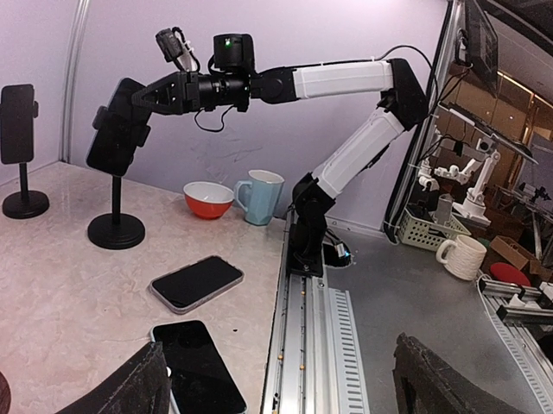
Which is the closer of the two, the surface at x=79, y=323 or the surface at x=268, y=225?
the surface at x=79, y=323
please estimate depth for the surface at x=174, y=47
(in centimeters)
41.2 cm
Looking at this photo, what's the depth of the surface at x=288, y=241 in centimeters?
65.2 cm
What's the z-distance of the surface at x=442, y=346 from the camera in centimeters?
42.5 cm
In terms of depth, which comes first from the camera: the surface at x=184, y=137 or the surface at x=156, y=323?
the surface at x=156, y=323
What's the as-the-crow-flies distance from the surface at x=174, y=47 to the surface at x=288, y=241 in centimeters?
44.3 cm
